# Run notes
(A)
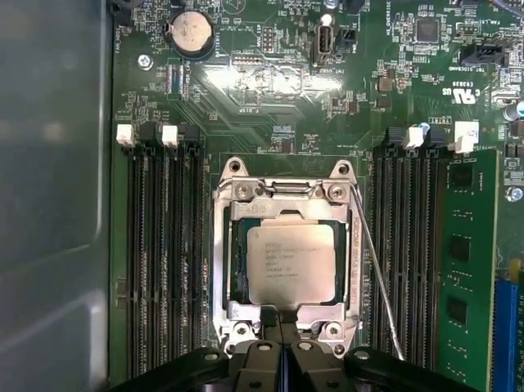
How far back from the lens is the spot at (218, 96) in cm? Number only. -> 16.6
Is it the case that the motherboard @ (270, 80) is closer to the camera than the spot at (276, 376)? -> nope
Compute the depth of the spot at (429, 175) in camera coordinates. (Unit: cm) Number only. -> 16.6
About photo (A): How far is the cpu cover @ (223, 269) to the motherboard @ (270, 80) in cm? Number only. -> 9.9
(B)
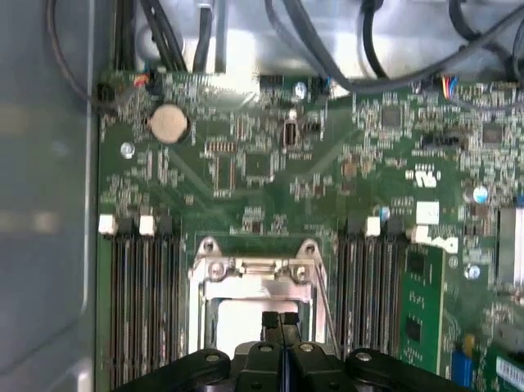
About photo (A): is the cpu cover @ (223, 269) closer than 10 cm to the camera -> nope
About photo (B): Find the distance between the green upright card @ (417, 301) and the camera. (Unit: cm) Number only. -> 16.2
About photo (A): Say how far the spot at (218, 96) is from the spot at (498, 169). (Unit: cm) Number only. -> 13.2
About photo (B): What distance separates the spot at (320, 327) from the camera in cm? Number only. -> 18.0
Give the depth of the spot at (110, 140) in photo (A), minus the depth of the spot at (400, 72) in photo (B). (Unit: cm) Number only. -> -3.0
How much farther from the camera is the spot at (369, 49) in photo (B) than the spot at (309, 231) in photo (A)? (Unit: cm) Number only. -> 2.4
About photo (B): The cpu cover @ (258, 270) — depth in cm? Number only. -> 17.5
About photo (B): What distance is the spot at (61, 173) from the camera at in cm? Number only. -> 15.1
